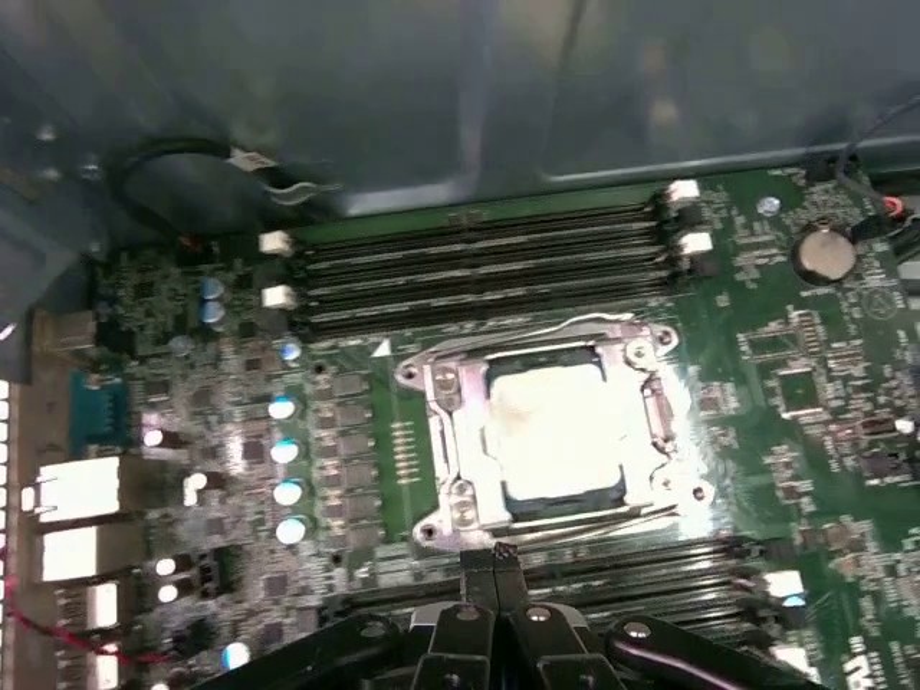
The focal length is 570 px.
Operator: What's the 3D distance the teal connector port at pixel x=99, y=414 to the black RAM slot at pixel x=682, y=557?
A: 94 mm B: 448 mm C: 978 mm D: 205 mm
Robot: D
